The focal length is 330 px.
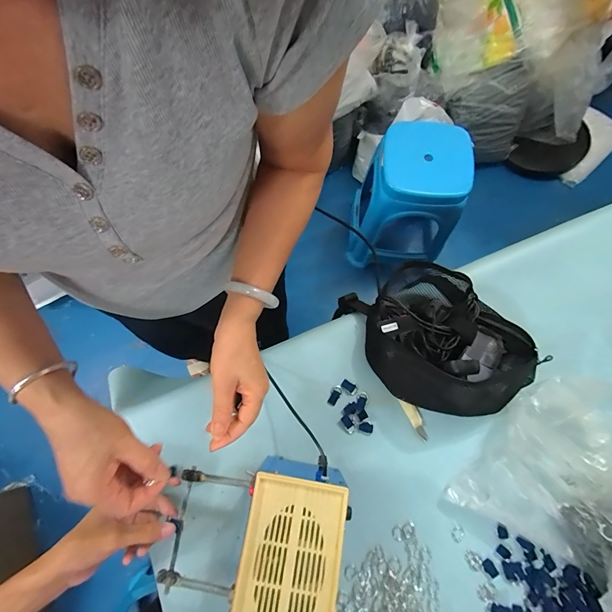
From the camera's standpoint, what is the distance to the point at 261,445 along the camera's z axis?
501 mm

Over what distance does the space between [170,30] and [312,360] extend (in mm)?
452

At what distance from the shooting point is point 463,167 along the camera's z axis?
0.954 m

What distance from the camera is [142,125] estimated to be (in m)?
0.177

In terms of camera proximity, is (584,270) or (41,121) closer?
(41,121)

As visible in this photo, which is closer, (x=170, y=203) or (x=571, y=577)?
(x=170, y=203)

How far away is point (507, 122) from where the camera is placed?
1277 millimetres

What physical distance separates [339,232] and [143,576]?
54.25 inches

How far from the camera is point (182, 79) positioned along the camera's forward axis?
0.175 meters

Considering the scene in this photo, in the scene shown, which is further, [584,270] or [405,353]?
[584,270]

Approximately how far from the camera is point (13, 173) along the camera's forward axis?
0.605 ft

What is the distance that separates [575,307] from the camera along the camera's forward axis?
21.30 inches

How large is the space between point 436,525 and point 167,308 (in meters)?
0.490

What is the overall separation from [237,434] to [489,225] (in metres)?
1.372

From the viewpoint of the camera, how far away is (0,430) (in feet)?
3.977

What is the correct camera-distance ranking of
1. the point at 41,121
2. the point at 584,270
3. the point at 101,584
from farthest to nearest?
the point at 101,584, the point at 584,270, the point at 41,121

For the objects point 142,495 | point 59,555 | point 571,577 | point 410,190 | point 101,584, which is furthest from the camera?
point 101,584

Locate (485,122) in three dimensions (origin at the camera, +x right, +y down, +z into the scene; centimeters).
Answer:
(67.1, -68.7, 122.1)

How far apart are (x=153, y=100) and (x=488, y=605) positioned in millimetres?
663

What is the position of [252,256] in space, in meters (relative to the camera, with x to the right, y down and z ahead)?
(-0.062, -0.057, 0.375)

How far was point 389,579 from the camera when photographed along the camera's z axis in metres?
0.451

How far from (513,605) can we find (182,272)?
2.007ft

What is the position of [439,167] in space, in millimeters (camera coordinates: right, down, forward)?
(392, -409, 959)
